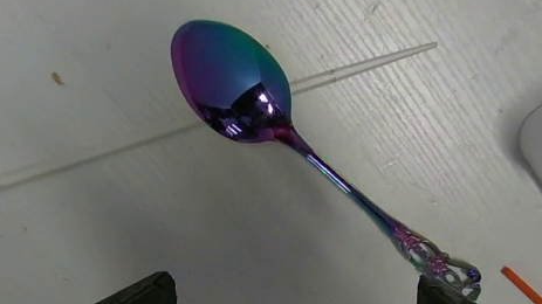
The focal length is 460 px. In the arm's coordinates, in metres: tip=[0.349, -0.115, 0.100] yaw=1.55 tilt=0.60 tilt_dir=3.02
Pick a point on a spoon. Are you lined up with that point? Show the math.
Spoon: pixel (232, 82)
Spot straight below the gripper: (287, 199)
Offset right in the image: about -0.023 m
Offset up in the image: about 0.058 m
Image right, in the arm's axes = (cos(yaw), sin(yaw)) = (cos(1.55), sin(1.55)) = (0.021, 1.000)
Image up, in the arm's axes = (-sin(yaw), cos(yaw)) = (-1.000, 0.021)
Move = offset right * image right + offset up * image up = -0.023 * (0.021, 1.000) + 0.058 * (-1.000, 0.021) = (-0.058, -0.022) m
New position = tip + move = (0.349, -0.115) + (-0.058, -0.022) = (0.291, -0.137) m
Distance to move = sqrt((-0.058)^2 + (-0.022)^2) = 0.062 m
Lined up (within 0.02 m)? 0.062 >= 0.02, so no
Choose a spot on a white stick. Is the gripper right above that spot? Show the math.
White stick: pixel (21, 175)
Spot straight below the gripper: (287, 199)
Offset right in the image: about -0.133 m
Offset up in the image: about 0.012 m
Image right, in the arm's axes = (cos(yaw), sin(yaw)) = (cos(1.55), sin(1.55)) = (0.021, 1.000)
Image up, in the arm's axes = (-sin(yaw), cos(yaw)) = (-1.000, 0.021)
Move = offset right * image right + offset up * image up = -0.133 * (0.021, 1.000) + 0.012 * (-1.000, 0.021) = (-0.015, -0.133) m
New position = tip + move = (0.349, -0.115) + (-0.015, -0.133) = (0.334, -0.248) m
Distance to move = sqrt((-0.015)^2 + (-0.133)^2) = 0.134 m
Lined up (within 0.02 m)? 0.134 >= 0.02, so no
